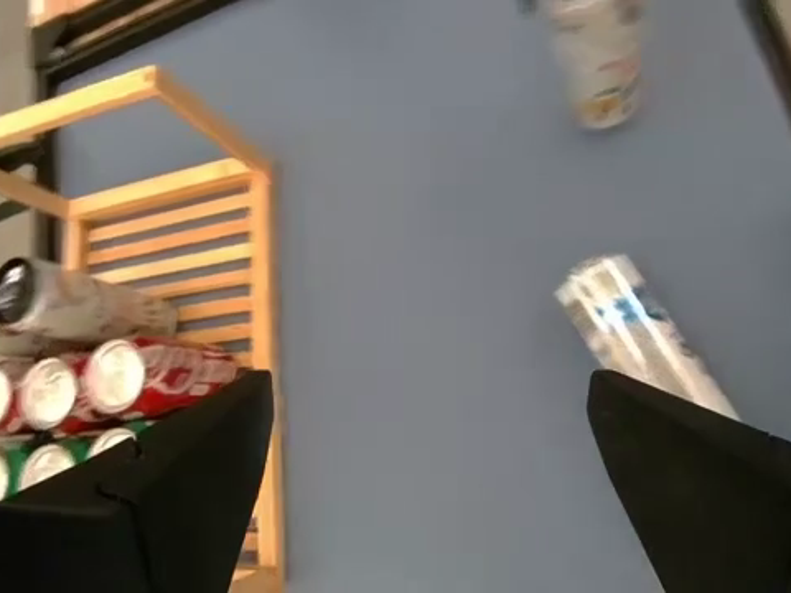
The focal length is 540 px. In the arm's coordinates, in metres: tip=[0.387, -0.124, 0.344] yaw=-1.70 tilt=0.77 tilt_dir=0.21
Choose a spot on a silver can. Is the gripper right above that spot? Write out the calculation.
Silver can: at (620, 320)
Where the gripper would land: (533, 476)
Error right in the image ≈ 0.070 m
Error up in the image ≈ 0.095 m
Image right, in the arm's axes = (cos(yaw), sin(yaw)) = (cos(-1.70), sin(-1.70)) = (-0.129, -0.992)
Image up, in the arm's axes = (-sin(yaw), cos(yaw)) = (0.992, -0.129)
Move = error right · image right + error up · image up = 0.070 · (-0.129, -0.992) + 0.095 · (0.992, -0.129) = (0.085, -0.082) m
New position = tip + move = (0.387, -0.124) + (0.085, -0.082) = (0.472, -0.206) m
Distance to move = √(0.085² + (-0.082)²) = 0.118 m
Lined up (within 0.02 m)? 0.118 ≥ 0.02, so no
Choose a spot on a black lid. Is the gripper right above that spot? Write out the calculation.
Black lid: at (12, 285)
Where the gripper would land: (533, 476)
Error right in the image ≈ -0.362 m
Error up in the image ≈ 0.137 m
Image right, in the arm's axes = (cos(yaw), sin(yaw)) = (cos(-1.70), sin(-1.70)) = (-0.129, -0.992)
Image up, in the arm's axes = (-sin(yaw), cos(yaw)) = (0.992, -0.129)
Move = error right · image right + error up · image up = -0.362 · (-0.129, -0.992) + 0.137 · (0.992, -0.129) = (0.183, 0.341) m
New position = tip + move = (0.387, -0.124) + (0.183, 0.341) = (0.570, 0.217) m
Distance to move = √(0.183² + 0.341²) = 0.387 m
Lined up (within 0.02 m)? 0.387 ≥ 0.02, so no
